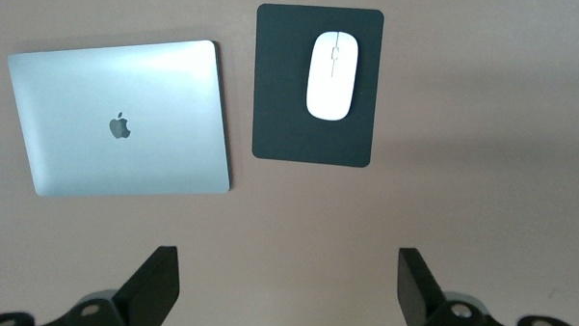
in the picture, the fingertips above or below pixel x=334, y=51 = below
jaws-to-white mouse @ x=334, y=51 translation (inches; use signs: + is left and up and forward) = (-1.5, 5.0, 12.5)
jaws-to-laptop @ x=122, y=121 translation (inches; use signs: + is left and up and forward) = (10.1, 1.5, 14.3)
